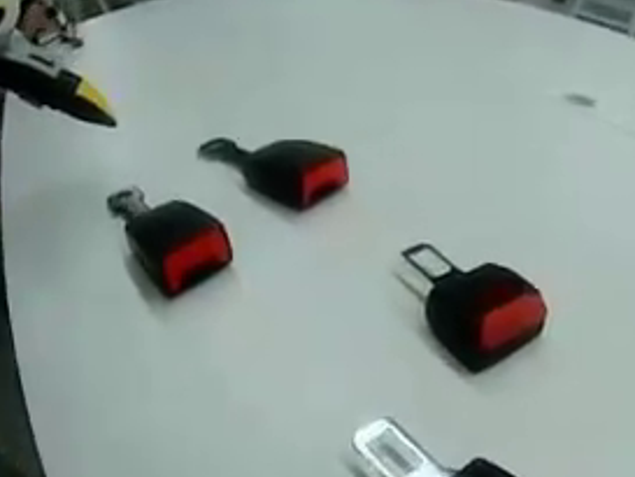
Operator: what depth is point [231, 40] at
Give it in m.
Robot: It's 0.837 m away.
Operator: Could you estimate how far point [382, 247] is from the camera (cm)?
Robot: Close to 33.8 cm.
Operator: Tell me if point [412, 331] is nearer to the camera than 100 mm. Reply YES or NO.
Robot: NO
